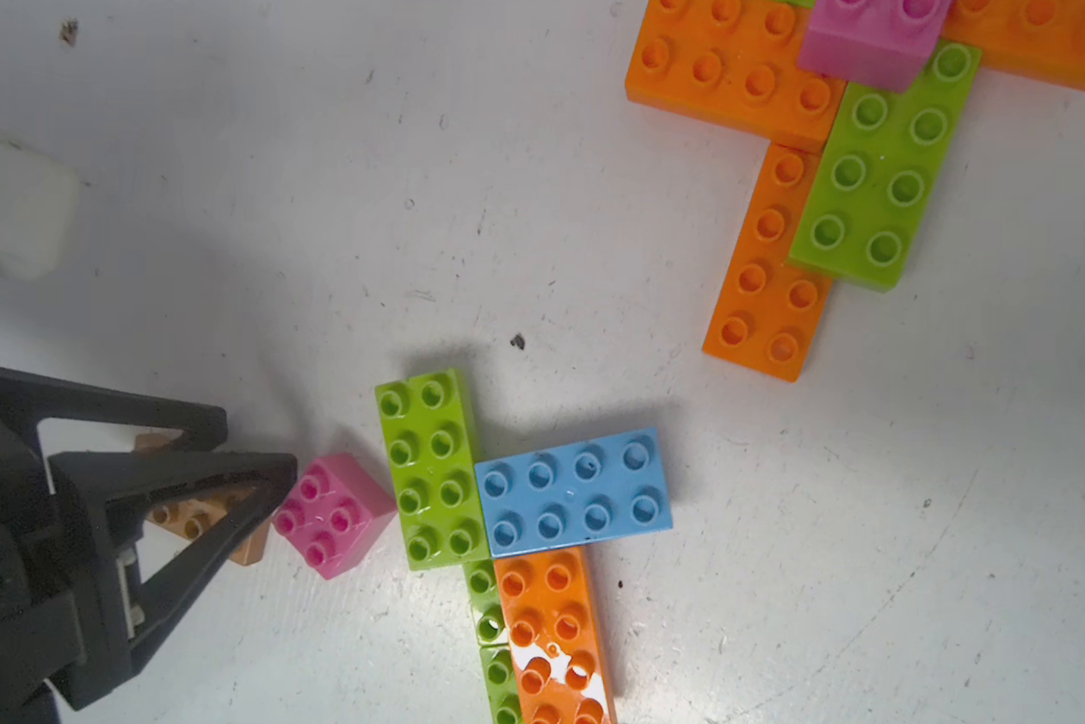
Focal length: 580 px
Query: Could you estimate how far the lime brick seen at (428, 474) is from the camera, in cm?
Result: About 20.3 cm.
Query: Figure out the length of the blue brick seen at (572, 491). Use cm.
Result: About 6.2 cm.
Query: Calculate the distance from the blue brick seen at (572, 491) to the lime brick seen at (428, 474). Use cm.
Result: About 5.1 cm.
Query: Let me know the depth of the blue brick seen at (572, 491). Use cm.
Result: About 19.0 cm.
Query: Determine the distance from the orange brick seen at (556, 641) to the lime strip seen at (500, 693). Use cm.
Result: About 3.2 cm.
